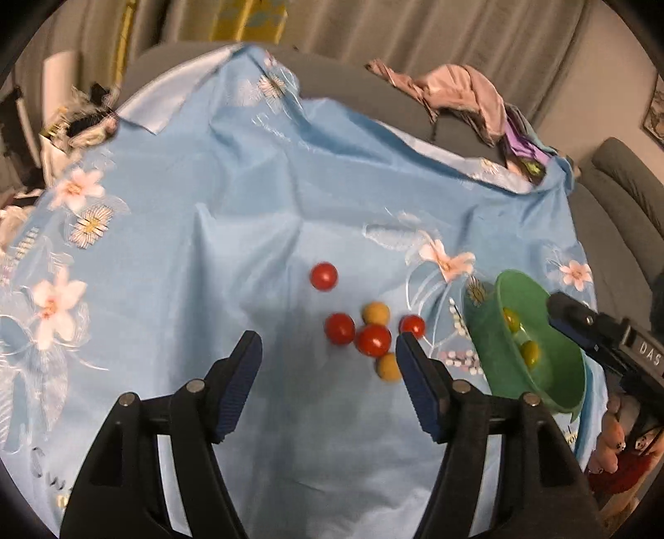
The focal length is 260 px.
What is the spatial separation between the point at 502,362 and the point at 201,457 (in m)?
0.250

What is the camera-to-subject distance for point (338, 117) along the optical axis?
1.480ft

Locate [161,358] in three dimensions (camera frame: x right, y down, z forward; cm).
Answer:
(-12.0, 6.1, 14.1)

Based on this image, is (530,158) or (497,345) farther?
(530,158)

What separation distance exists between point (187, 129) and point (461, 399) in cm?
54.1

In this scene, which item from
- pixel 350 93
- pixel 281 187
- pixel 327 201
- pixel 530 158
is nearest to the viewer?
pixel 281 187

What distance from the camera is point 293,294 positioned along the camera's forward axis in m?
0.246

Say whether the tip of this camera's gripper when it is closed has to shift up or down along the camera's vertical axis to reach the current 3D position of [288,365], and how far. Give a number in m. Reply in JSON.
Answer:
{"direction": "down", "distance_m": 0.043}

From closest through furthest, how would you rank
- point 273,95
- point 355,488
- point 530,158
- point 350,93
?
1. point 355,488
2. point 273,95
3. point 350,93
4. point 530,158

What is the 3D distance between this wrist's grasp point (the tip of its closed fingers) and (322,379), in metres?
0.090

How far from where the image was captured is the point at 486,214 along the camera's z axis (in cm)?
48.3

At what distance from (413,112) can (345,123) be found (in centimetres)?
18.6

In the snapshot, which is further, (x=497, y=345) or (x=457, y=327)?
(x=457, y=327)

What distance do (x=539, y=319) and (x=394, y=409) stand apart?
286mm

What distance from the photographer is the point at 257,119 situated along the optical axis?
0.419 metres

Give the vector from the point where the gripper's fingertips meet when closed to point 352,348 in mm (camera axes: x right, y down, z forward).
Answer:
(18, 36, 97)

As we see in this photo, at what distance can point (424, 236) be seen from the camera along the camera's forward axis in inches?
13.03

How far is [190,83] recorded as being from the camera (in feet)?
1.111

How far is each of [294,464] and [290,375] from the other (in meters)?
0.075

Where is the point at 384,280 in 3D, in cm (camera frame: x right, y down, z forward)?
(6.0, 1.0, 29.1)

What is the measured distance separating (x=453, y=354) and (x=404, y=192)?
13.25 inches

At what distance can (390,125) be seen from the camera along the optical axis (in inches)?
19.21

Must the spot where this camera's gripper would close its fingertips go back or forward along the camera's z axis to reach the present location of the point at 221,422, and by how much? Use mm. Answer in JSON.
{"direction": "back", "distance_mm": 70}

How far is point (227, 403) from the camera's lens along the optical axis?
0.068m

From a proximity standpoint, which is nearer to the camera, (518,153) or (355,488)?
(355,488)

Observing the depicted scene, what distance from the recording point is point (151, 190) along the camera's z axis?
269mm

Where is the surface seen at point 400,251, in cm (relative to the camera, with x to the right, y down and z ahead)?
(8.4, -2.5, 31.0)
